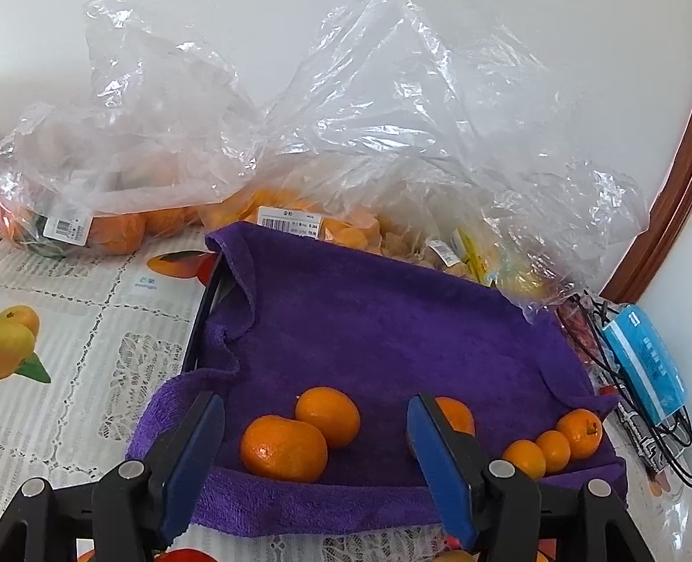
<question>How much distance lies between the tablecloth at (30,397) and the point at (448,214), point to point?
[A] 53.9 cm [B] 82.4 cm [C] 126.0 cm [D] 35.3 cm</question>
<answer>D</answer>
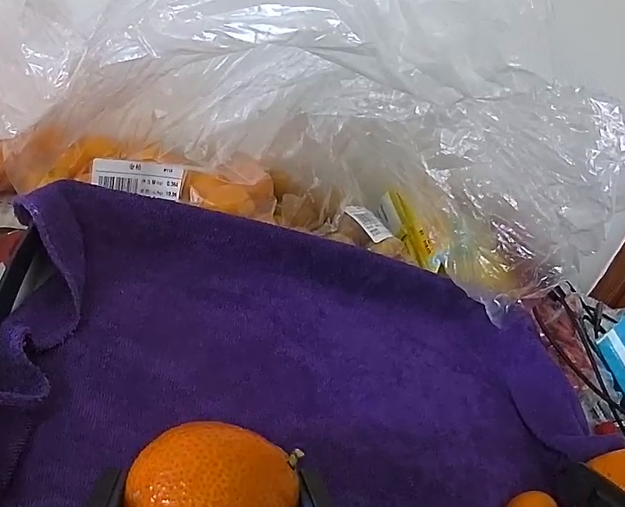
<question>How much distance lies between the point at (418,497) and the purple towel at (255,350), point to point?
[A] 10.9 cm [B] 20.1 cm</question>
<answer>A</answer>
